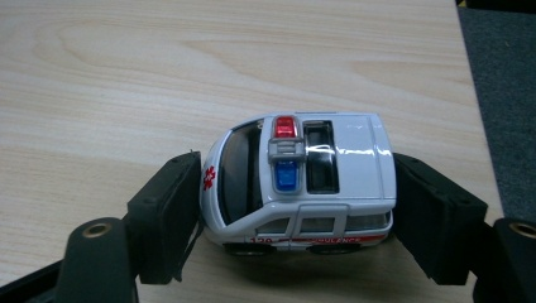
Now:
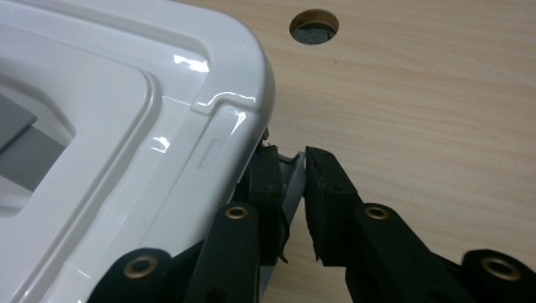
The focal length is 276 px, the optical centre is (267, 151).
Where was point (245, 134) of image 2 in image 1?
out of view
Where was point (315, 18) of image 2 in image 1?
out of view
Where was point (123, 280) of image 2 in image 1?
on the gripper
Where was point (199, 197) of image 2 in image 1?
out of view
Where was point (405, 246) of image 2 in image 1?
on the gripper
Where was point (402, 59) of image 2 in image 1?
out of view
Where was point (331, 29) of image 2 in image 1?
out of view
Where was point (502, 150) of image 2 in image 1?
out of view
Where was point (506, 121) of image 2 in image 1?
out of view
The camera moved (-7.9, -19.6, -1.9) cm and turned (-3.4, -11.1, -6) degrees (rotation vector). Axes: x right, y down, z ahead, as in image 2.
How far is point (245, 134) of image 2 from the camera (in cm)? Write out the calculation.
Match in image 1: out of view, so can't triangulate
Estimated depth: about 10.5 cm
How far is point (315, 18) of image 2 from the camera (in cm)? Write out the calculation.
Match in image 1: out of view, so can't triangulate
Estimated depth: about 29.6 cm
